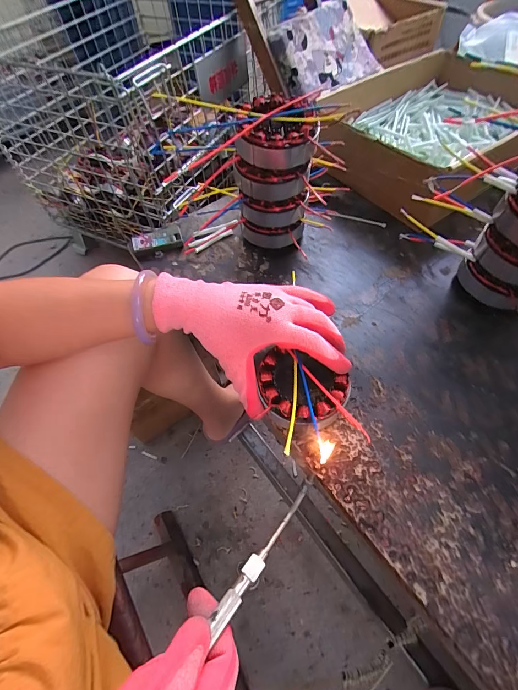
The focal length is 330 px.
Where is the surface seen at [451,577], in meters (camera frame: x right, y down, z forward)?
(0.146, 0.177, 0.252)

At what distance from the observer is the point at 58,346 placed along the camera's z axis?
0.311 m

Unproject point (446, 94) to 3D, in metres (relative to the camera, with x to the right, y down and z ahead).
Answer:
(0.321, -0.429, 0.555)

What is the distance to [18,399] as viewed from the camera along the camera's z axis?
1.080 ft

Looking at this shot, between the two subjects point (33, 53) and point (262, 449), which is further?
point (33, 53)

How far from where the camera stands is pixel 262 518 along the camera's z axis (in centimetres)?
77.4

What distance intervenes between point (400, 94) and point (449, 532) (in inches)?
26.41

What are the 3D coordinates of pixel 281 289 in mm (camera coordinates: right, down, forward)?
(22, -54, 322)

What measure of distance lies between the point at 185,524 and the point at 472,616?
67.0cm

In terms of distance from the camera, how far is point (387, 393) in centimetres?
33.5

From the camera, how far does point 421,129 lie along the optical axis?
0.510 metres

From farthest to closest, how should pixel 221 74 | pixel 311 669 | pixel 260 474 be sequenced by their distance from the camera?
pixel 221 74 > pixel 260 474 > pixel 311 669

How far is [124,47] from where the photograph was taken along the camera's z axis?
1.379m

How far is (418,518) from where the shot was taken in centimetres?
27.5

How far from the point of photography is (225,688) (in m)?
0.195

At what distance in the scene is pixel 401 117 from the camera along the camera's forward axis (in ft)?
1.790

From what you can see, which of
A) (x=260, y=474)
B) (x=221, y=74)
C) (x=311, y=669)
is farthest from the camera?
(x=221, y=74)

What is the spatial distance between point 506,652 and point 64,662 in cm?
31.7

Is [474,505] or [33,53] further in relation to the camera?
[33,53]

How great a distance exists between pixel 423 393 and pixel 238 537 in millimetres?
612

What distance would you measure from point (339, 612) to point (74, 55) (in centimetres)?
188.6

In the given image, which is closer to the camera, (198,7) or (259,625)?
(259,625)

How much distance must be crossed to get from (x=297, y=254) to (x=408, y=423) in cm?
24.7
